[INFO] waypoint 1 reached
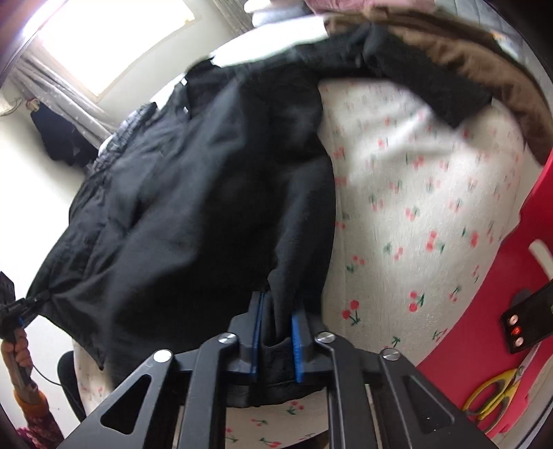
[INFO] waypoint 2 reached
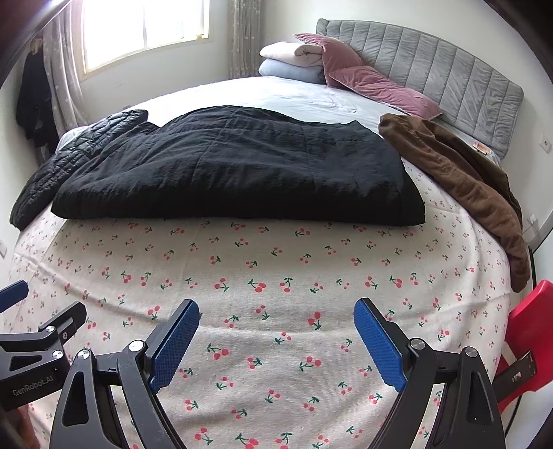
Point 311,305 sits 19.6 cm from the camera.
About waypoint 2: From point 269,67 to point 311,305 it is 178.0 cm.
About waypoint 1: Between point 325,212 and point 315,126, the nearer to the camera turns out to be point 325,212.
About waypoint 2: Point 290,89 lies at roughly 89.8 cm from the camera.
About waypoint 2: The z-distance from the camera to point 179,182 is 22.5 cm.
